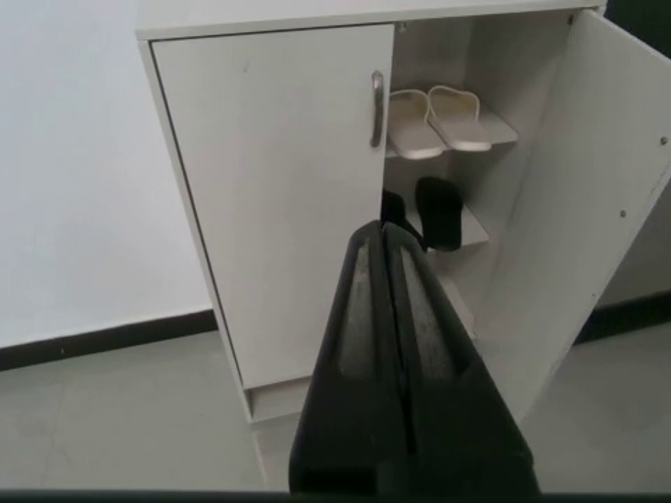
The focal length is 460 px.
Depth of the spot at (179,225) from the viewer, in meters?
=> About 0.853 meters.
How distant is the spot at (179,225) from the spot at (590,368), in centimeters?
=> About 92.8 centimeters.
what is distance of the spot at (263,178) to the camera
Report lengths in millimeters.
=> About 519 millimeters.
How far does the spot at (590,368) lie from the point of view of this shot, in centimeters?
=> About 101.4 centimeters.
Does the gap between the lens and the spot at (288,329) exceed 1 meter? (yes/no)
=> No.
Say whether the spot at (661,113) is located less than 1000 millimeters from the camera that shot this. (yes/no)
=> Yes.
